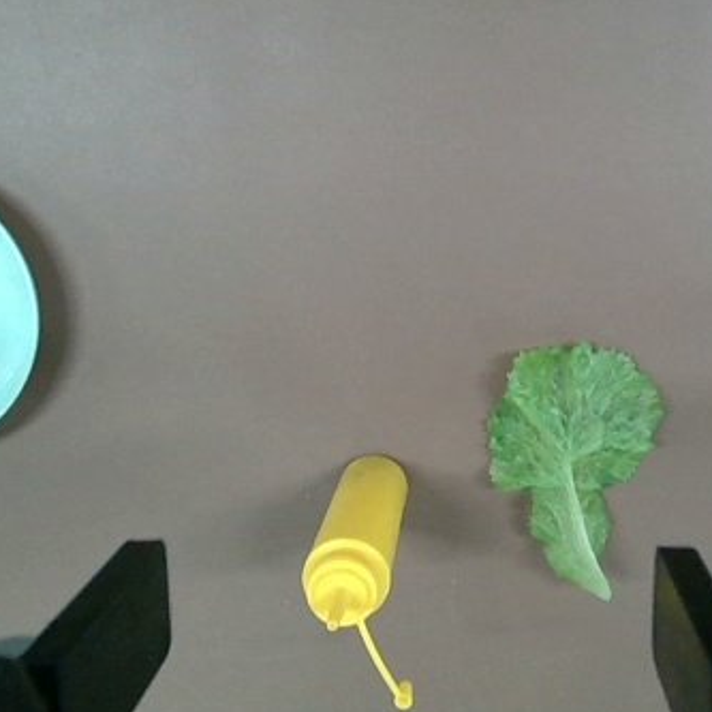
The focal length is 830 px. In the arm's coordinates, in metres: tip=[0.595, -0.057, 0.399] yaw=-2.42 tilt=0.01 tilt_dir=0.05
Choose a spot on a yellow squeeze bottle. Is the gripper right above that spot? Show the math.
Yellow squeeze bottle: pixel (347, 571)
Where the gripper would land: (454, 287)
Offset right in the picture ≈ -0.055 m
Offset up in the picture ≈ -0.130 m
Picture right, in the arm's axes = (cos(yaw), sin(yaw)) = (cos(-2.42), sin(-2.42)) = (-0.751, -0.661)
Picture up, in the arm's axes = (-sin(yaw), cos(yaw)) = (0.661, -0.751)
Move = offset right × picture right + offset up × picture up = -0.055 × (-0.751, -0.661) + (-0.130) × (0.661, -0.751) = (-0.045, 0.134) m
Goal = tip + move = (0.595, -0.057) + (-0.045, 0.134) = (0.550, 0.077) m
Length of the move = √((-0.045)² + 0.134²) = 0.141 m
Lined up (within 0.02 m)? 0.141 ≥ 0.02, so no
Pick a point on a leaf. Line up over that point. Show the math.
Leaf: pixel (580, 411)
Where the gripper would land: (454, 287)
Offset right in the picture ≈ 0.083 m
Offset up in the picture ≈ -0.083 m
Picture right, in the arm's axes = (cos(yaw), sin(yaw)) = (cos(-2.42), sin(-2.42)) = (-0.751, -0.661)
Picture up, in the arm's axes = (-sin(yaw), cos(yaw)) = (0.661, -0.751)
Move = offset right × picture right + offset up × picture up = 0.083 × (-0.751, -0.661) + (-0.083) × (0.661, -0.751) = (-0.117, 0.007) m
Goal = tip + move = (0.595, -0.057) + (-0.117, 0.007) = (0.478, -0.050) m
Length of the move = √((-0.117)² + 0.007²) = 0.117 m
Already lined up (within 0.02 m)? 0.117 ≥ 0.02, so no
